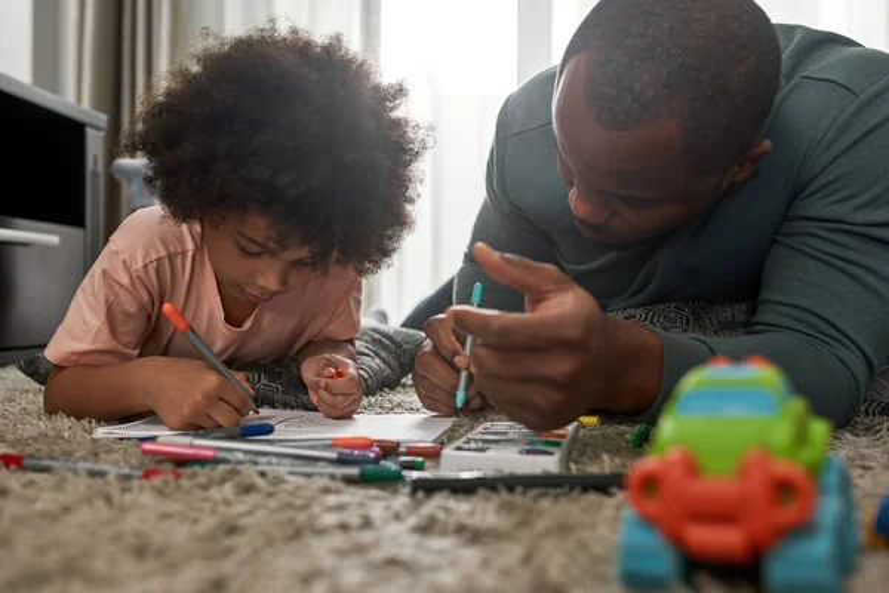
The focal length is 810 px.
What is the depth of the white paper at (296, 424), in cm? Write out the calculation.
Opposite edges: (97, 428), (443, 435)
True size across the view: about 36.3 cm
Apparent size = sqrt((443 - 97)^2 + (435 - 428)^2) = 346 px
Distance from the camera = focal length * true size / apparent size = 810 * 36.3 / 346 = 85.0 cm
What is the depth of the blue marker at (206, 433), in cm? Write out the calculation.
Opposite edges: (140, 439), (273, 424)
True size across the view: about 12.8 cm
Apparent size = sqrt((273 - 140)^2 + (439 - 424)^2) = 134 px
Distance from the camera = focal length * true size / apparent size = 810 * 12.8 / 134 = 77.4 cm
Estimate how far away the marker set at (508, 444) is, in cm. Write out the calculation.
Opposite edges: (443, 447), (569, 448)
True size across the view: about 9.9 cm
Apparent size = sqrt((569 - 443)^2 + (448 - 447)^2) = 126 px
Distance from the camera = focal length * true size / apparent size = 810 * 9.9 / 126 = 63.6 cm
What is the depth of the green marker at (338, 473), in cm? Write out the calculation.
Opposite edges: (261, 471), (403, 472)
True size across the view: about 10.4 cm
Apparent size = sqrt((403 - 261)^2 + (472 - 471)^2) = 142 px
Distance from the camera = focal length * true size / apparent size = 810 * 10.4 / 142 = 59.3 cm
